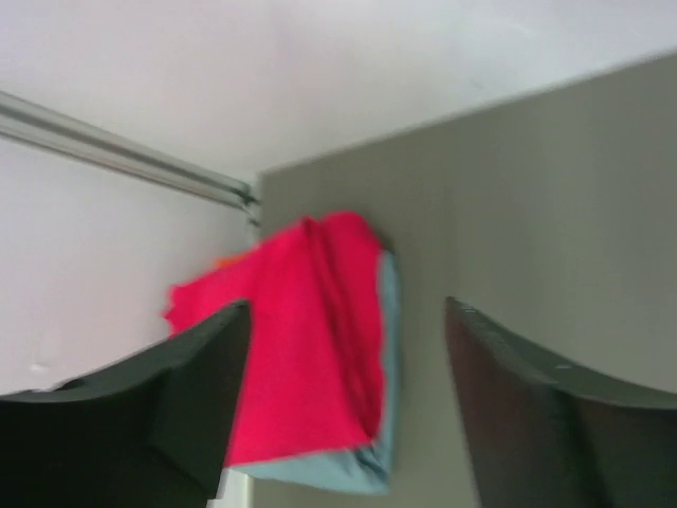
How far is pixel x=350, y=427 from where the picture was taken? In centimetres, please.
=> 29.8
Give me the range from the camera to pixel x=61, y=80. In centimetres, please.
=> 33.6
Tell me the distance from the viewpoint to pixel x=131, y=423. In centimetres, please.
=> 6.9
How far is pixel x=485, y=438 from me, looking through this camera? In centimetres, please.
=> 10.5
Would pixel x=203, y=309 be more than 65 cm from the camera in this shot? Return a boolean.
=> false
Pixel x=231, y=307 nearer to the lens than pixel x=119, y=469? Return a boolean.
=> false
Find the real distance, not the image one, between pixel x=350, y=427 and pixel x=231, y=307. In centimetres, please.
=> 20.4
